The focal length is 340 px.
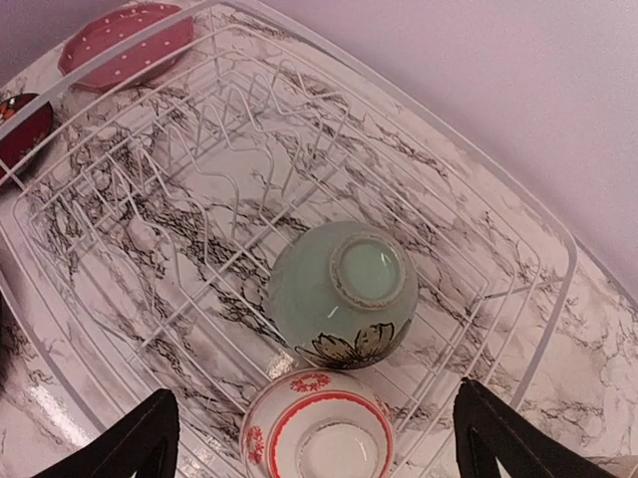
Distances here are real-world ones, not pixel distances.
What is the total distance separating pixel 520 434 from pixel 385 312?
0.154 meters

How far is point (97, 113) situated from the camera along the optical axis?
33.5 centimetres

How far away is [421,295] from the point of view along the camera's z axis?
0.307m

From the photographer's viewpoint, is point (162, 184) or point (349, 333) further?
point (162, 184)

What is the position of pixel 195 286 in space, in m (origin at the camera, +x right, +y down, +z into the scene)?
(-0.098, 0.042, 0.279)

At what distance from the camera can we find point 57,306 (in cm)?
24.9

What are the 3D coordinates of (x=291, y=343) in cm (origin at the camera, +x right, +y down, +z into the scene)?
(-1.4, 7.7, 24.0)

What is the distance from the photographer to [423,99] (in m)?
0.409

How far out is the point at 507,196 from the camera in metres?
0.374

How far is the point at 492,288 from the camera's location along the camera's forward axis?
0.321 m

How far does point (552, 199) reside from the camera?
37.7 centimetres

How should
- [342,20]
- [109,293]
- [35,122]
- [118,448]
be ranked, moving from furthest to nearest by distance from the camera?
[342,20] → [35,122] → [109,293] → [118,448]

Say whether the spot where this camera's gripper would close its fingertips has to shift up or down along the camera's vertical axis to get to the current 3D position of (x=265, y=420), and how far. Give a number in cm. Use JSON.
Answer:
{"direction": "down", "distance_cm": 6.3}

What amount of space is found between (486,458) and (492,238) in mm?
317

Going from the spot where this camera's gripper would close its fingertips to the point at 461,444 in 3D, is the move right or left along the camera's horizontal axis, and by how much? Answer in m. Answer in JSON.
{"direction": "right", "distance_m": 0.044}

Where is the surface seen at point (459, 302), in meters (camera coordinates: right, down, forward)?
(0.144, 0.064, 0.310)

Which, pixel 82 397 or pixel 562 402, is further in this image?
pixel 562 402

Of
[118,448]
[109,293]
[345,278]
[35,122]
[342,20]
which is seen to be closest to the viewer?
[118,448]

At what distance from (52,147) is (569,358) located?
64.4 cm

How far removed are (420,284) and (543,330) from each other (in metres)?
0.166

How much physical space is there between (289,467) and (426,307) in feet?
0.628

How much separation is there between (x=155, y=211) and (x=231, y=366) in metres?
0.158

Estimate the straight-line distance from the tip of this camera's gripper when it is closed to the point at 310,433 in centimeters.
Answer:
10.6

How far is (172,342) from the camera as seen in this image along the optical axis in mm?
257

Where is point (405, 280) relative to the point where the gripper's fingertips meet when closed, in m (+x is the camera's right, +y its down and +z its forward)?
(0.060, -0.023, 0.123)

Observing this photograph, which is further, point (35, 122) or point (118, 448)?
point (35, 122)

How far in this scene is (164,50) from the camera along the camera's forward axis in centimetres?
37.5
